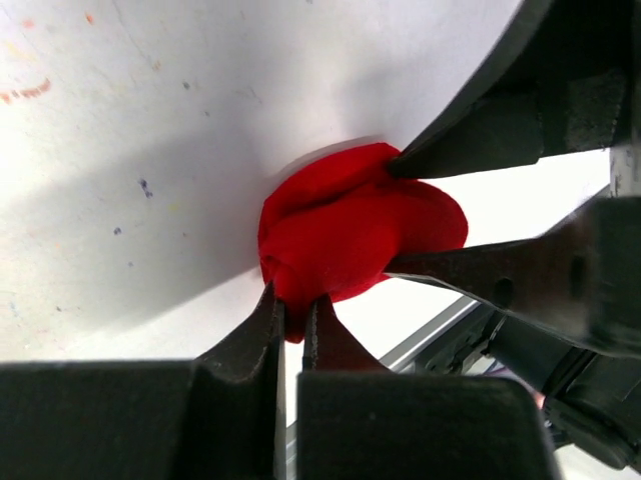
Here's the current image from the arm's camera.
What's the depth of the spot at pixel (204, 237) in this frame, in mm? approx. 141 millimetres
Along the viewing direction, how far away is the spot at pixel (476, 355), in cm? approx. 34.1 centimetres
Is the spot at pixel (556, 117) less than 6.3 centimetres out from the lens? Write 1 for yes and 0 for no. 0
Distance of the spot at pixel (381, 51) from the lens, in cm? approx. 14.6 centimetres
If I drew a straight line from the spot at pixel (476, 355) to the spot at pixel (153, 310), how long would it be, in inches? approx. 11.4 inches
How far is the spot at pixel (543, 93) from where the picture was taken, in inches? approx. 4.3 inches
